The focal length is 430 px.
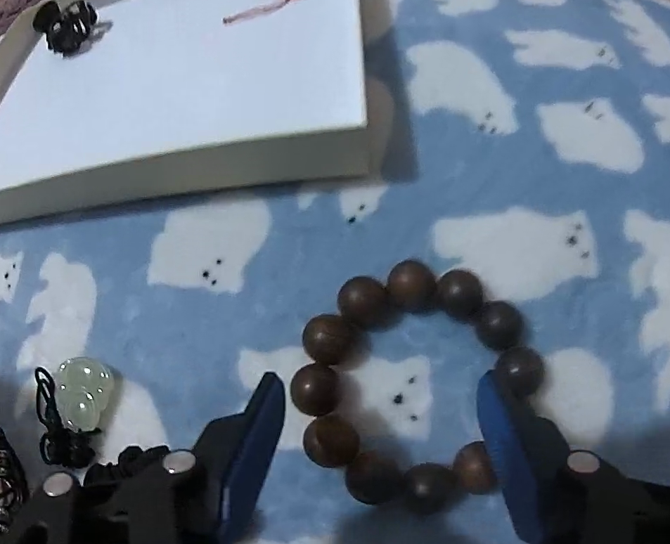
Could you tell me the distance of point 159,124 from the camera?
0.229 m

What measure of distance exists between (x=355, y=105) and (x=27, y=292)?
8.13 inches

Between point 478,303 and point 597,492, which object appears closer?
point 597,492

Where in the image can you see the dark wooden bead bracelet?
(415, 391)

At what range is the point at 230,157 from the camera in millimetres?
182

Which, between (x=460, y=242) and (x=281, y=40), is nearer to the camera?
(x=460, y=242)

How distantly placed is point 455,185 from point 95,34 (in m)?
0.322

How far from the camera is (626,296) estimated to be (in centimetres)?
15.7

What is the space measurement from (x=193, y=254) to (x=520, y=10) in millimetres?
259

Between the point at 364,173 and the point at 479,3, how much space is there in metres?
0.170

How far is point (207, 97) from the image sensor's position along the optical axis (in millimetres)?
233

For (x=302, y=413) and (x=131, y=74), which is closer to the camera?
(x=302, y=413)

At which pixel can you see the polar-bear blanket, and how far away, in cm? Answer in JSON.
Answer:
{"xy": [518, 142], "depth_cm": 19.4}

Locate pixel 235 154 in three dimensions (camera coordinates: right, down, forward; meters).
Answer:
(-0.044, -0.050, 0.180)

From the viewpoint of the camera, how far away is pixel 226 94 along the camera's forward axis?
0.760 ft

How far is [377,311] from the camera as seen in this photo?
16.1 cm

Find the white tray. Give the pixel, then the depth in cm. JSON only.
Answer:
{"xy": [152, 164], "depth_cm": 18.0}

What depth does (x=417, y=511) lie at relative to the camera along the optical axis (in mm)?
133

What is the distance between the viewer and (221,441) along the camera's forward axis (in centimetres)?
8.7

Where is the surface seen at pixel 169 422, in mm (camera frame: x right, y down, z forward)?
(-69, 61, 162)
